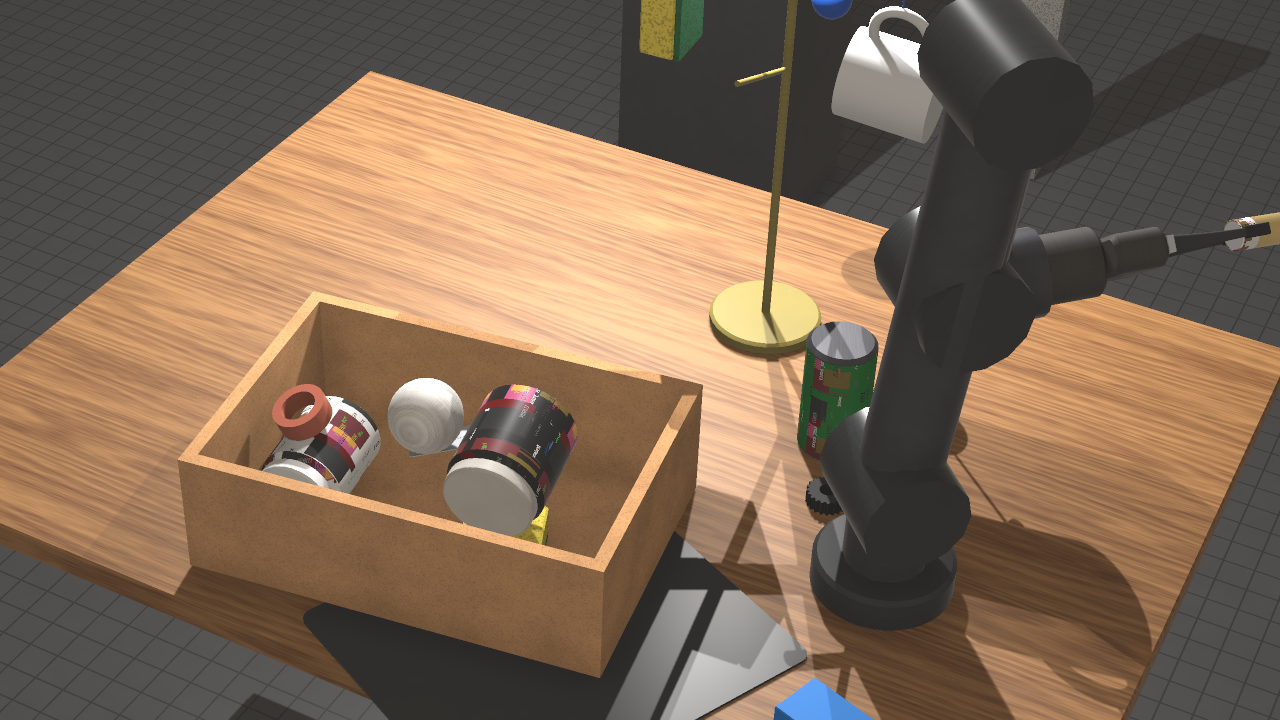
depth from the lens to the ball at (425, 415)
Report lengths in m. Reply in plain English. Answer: Roughly 1.90 m.
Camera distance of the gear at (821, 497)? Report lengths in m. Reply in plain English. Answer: It's roughly 2.00 m from the lens.
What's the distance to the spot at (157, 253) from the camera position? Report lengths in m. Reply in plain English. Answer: Estimated at 2.29 m.
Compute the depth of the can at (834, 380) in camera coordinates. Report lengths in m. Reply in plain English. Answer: The can at (834, 380) sits about 2.00 m away.
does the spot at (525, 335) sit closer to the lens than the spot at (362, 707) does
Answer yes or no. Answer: Yes
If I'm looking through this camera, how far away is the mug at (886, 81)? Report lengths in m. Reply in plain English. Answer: The mug at (886, 81) sits about 1.98 m away.
